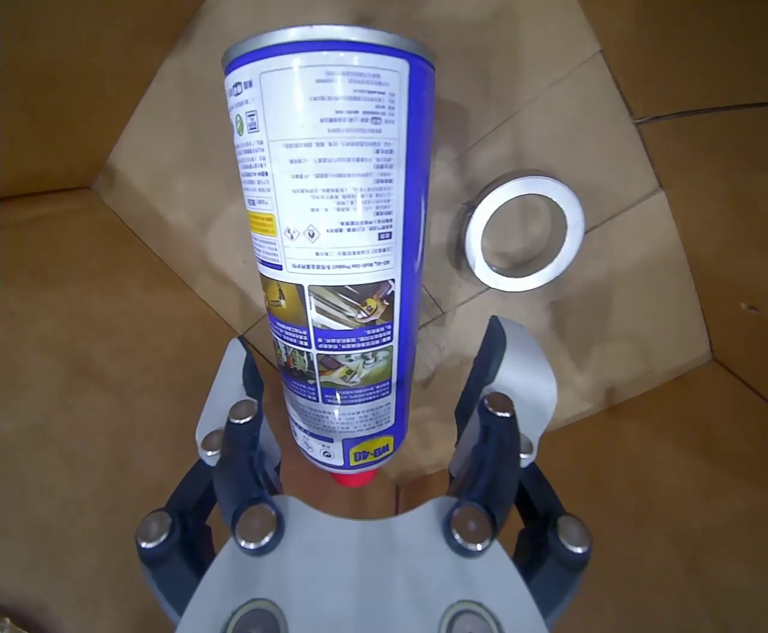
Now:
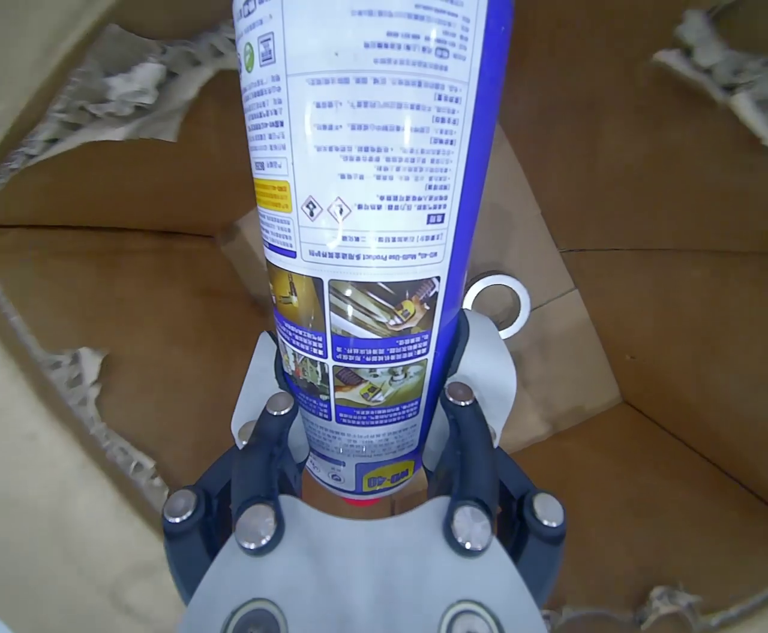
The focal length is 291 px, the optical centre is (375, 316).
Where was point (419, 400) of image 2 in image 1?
moved
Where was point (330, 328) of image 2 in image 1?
moved
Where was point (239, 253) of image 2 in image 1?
[127, 203]
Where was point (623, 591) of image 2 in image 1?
out of view
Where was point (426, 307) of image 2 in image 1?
moved
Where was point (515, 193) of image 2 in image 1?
[551, 14]
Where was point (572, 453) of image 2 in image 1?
[637, 438]
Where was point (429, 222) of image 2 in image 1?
moved
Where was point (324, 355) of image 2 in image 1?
moved
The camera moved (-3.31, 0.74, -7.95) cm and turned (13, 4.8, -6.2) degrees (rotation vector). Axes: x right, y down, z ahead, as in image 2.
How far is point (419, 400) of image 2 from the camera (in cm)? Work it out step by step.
Same point in image 1: it moved, so can't triangulate
Depth by eye ≈ 9.2 cm
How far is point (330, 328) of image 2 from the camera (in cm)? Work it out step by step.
Same point in image 1: it moved, so can't triangulate
Depth by eye ≈ 7.6 cm
